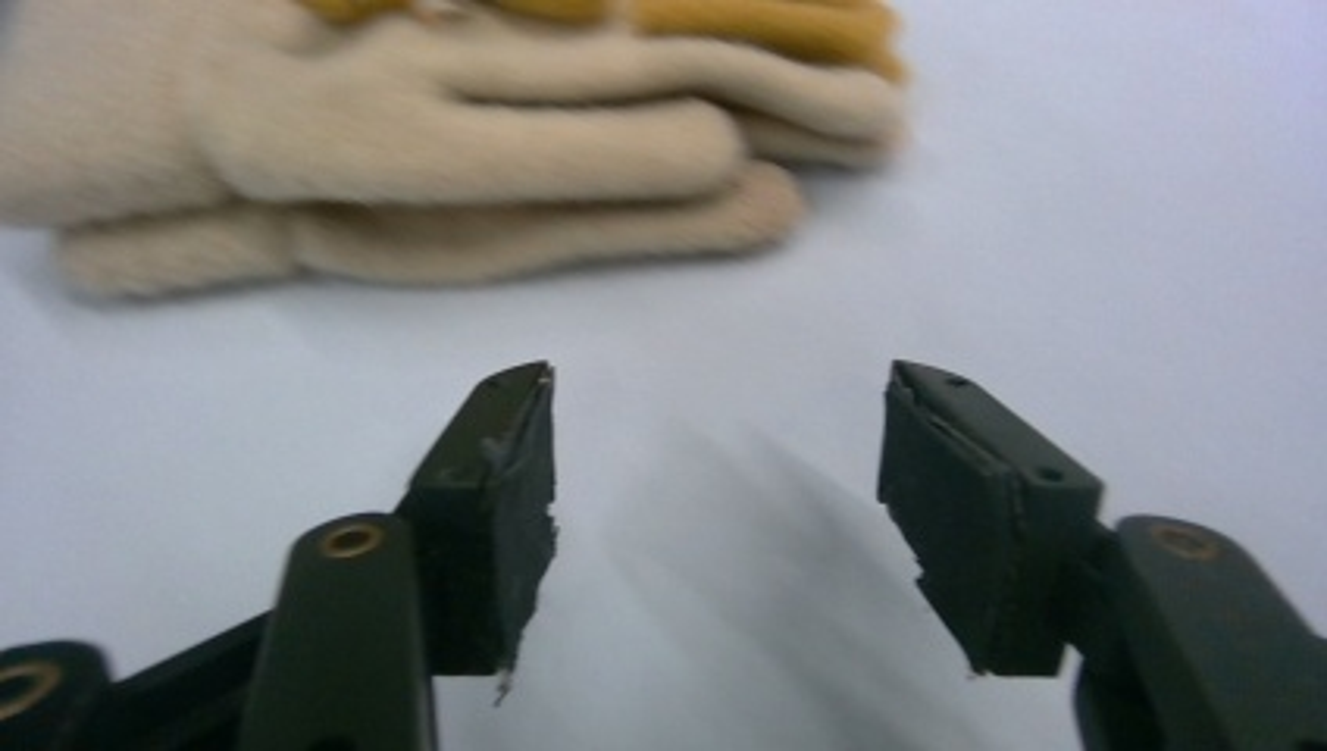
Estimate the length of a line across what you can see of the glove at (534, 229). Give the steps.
Actual span ~ 16.5 cm
Opposite edges: (61, 264), (801, 210)
Apparent span = sqrt((801 - 61)**2 + (264 - 210)**2) = 742 px
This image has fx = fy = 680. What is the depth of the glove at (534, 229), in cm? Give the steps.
Distance = focal length * actual span / apparent span = 680 * 16.5 / 742 = 15.1 cm
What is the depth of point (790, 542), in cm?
11.9
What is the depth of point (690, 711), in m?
0.107
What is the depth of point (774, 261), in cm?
15.2
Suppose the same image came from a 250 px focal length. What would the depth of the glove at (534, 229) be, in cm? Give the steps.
Distance = focal length * actual span / apparent span = 250 * 16.5 / 742 = 5.6 cm
